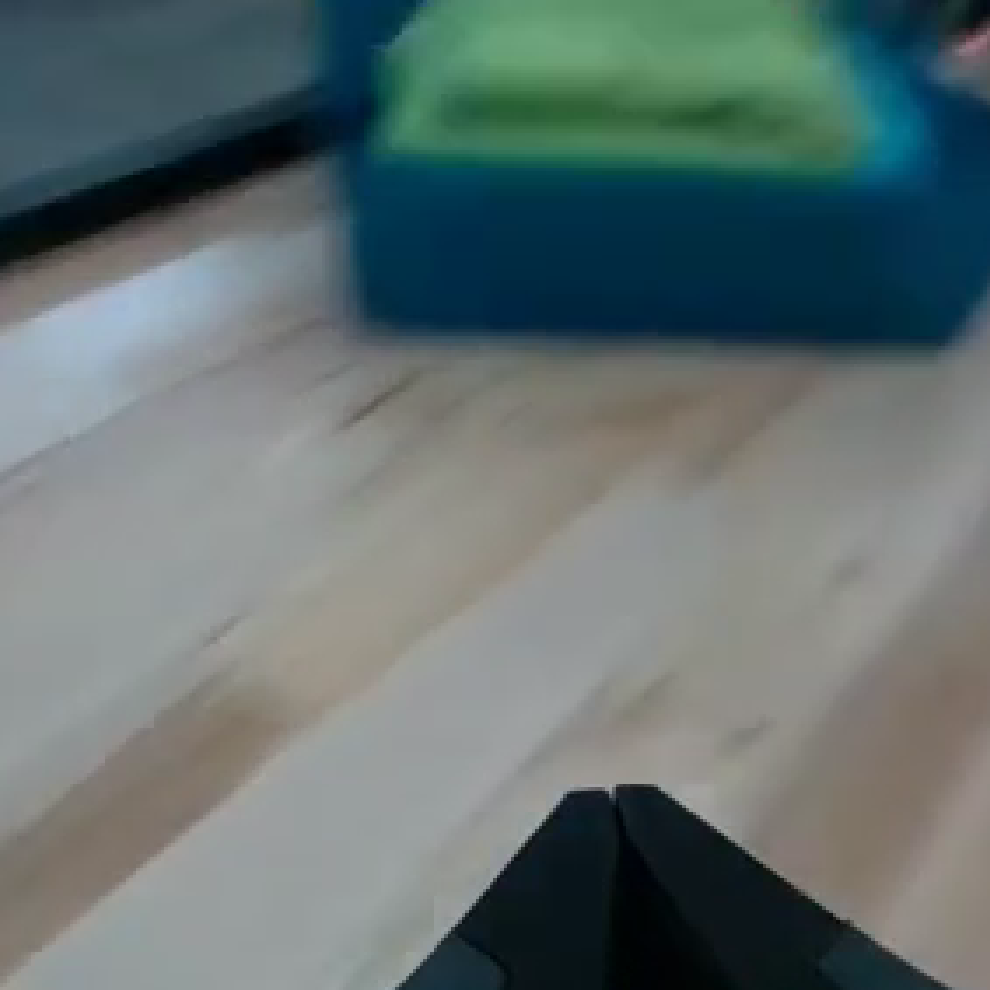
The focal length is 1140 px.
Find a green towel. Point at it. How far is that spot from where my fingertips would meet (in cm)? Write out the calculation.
Where the fingertips would meet: pixel (605, 841), depth ≈ 11.0 cm
Green towel: pixel (533, 82), depth ≈ 36.0 cm
Forward = object depth − fingertip depth = 36.0 − 11.0 = 25.0 cm
Right of the fingertips ≈ 0.1 cm
Down from the fingertips ≈ -19.8 cm
Distance = √(forward² + right² + down²) = √(25.0² + 0.1² + (-19.8)²) = 31.9 cm
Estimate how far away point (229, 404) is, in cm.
35.9
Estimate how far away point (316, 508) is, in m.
0.327
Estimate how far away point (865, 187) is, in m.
0.374
